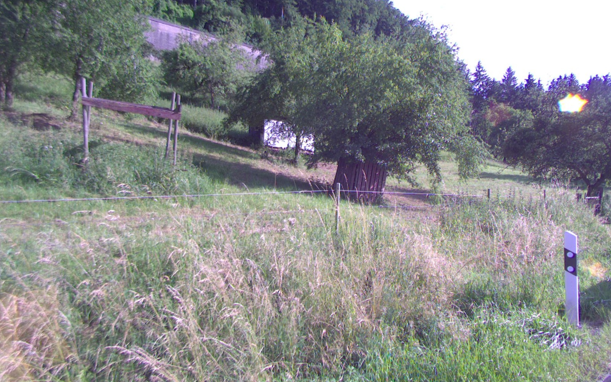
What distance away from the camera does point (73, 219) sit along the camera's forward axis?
5.71 m

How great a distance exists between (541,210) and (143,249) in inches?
406

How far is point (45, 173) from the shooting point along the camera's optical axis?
270 inches

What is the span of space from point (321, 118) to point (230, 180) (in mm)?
3658

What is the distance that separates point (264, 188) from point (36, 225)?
5.60m

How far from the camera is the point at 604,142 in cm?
2209

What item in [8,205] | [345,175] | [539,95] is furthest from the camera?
[539,95]

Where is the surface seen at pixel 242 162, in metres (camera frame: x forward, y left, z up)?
(15.39, 2.55, 1.11)

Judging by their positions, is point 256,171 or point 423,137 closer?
point 423,137

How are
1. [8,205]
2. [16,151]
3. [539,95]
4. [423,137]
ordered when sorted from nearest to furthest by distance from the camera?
[8,205]
[16,151]
[423,137]
[539,95]

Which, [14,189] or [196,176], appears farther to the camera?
[196,176]

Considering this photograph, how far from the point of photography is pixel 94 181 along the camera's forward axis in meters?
7.07

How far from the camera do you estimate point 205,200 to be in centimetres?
787

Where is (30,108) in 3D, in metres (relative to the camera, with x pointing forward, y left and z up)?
(16.52, 11.72, 3.40)

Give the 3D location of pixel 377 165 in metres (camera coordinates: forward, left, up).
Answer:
(12.74, -2.49, 0.85)

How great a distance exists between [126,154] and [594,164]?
70.2 feet

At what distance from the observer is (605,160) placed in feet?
61.9

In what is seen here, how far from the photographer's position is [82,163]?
7.17 metres

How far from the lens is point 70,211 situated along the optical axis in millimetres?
5900

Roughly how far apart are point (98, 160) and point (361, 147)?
741 cm

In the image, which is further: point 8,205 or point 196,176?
point 196,176

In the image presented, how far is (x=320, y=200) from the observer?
1026cm

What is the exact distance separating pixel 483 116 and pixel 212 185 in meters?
76.0
